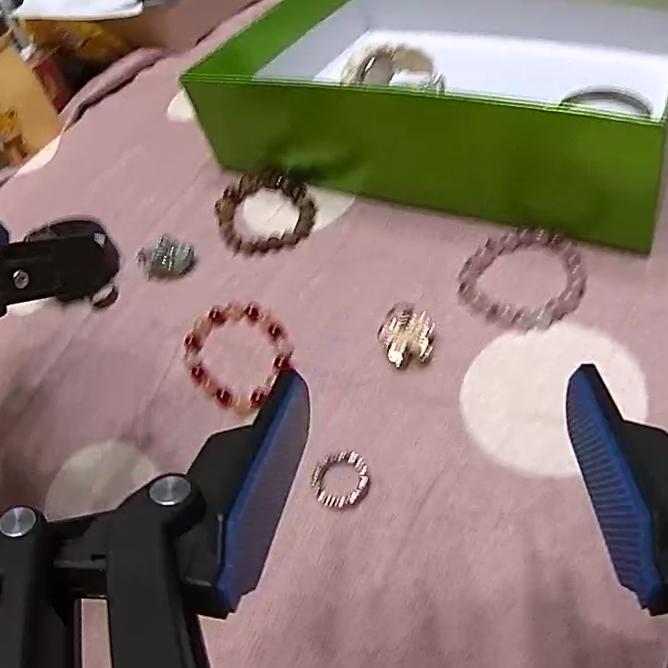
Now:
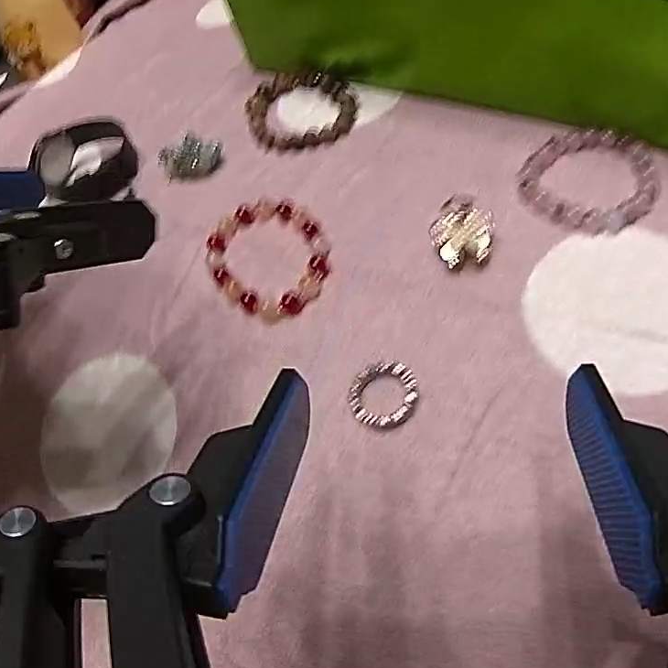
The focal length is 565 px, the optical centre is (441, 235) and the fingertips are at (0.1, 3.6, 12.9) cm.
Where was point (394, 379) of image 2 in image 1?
[349, 467]
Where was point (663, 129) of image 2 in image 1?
[593, 225]
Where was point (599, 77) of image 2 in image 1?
[534, 179]
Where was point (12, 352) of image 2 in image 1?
[10, 439]
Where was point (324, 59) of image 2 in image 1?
[285, 162]
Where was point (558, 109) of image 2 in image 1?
[497, 210]
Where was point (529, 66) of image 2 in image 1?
[470, 171]
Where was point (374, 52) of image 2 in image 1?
[330, 156]
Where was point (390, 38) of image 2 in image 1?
[344, 143]
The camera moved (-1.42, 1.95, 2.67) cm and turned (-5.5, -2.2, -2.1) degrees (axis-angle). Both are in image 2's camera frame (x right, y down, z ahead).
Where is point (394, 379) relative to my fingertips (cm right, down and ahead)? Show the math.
Match in image 1: (349, 467)
Lens distortion: too large to triangulate
Depth by eye ≈ 18.1 cm
Right of the camera = (x - centre x) · depth / focal length = (394 - 441) · 18.1 / 565 = -1.5 cm
Down from the camera = (y - centre y) · depth / focal length = (379 - 235) · 18.1 / 565 = 4.6 cm
Offset = (right, down, depth) - fingertips = (-1.5, 4.6, 18.1) - (0.1, 3.6, 12.9) = (-1.6, 1.0, 5.2) cm
Between the fingers? no
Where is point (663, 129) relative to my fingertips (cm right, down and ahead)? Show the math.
Match in image 1: (593, 225)
Lens distortion: too large to triangulate
Depth by eye ≈ 22.1 cm
Right of the camera ≈ 9.3 cm
Down from the camera ≈ -4.5 cm
Offset = (right, down, depth) - fingertips = (9.3, -4.5, 22.1) - (0.1, 3.6, 12.9) = (9.2, -8.1, 9.2) cm
Between the fingers? no
